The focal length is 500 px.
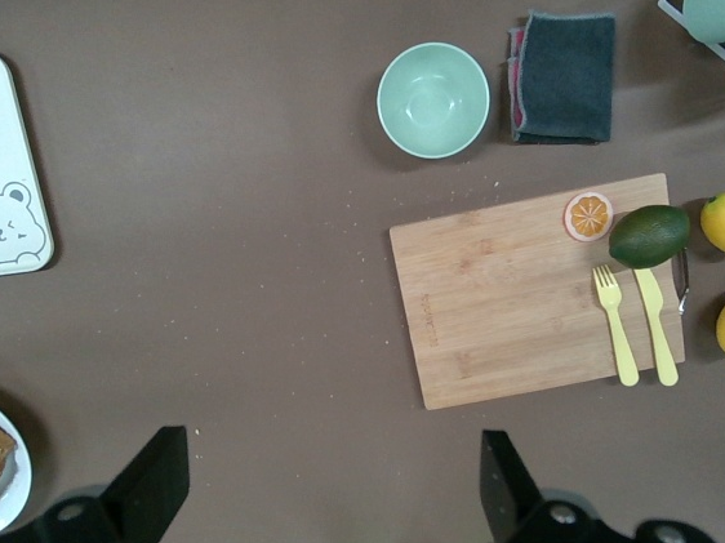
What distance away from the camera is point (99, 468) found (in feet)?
2.277

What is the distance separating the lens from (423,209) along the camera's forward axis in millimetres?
603

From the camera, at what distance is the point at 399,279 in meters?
0.610

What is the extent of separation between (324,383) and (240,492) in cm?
19.9

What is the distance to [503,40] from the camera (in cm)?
56.1

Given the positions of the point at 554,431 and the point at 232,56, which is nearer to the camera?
the point at 232,56

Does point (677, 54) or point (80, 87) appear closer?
point (677, 54)

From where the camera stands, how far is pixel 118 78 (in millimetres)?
591

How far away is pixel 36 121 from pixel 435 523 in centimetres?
72.7

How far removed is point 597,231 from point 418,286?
8.68 inches

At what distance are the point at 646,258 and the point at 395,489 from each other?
0.431m

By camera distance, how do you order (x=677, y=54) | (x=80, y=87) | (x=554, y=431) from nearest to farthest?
(x=677, y=54) < (x=80, y=87) < (x=554, y=431)

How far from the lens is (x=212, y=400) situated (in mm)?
666

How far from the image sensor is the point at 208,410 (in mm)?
669

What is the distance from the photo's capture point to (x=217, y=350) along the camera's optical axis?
65.2 cm

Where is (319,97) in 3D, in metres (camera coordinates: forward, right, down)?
(0.584, -0.051, -0.206)

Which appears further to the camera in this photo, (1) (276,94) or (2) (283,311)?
(2) (283,311)

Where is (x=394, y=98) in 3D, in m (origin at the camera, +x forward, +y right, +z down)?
(0.551, 0.035, -0.193)

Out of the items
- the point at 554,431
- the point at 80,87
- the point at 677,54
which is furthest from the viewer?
the point at 554,431

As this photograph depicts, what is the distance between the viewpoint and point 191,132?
0.599 metres

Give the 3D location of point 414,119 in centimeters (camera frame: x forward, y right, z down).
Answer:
(56.9, 6.0, -17.5)

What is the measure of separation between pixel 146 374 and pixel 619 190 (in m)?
0.636

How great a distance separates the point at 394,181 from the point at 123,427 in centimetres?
48.9
